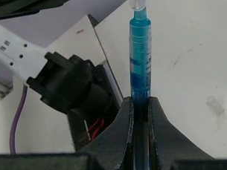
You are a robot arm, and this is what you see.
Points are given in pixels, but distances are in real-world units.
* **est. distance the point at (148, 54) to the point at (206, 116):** 0.33 metres.
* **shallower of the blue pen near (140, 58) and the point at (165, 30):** The blue pen near (140, 58).
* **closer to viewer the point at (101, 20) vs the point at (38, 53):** The point at (38, 53).
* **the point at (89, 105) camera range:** 0.51 metres.
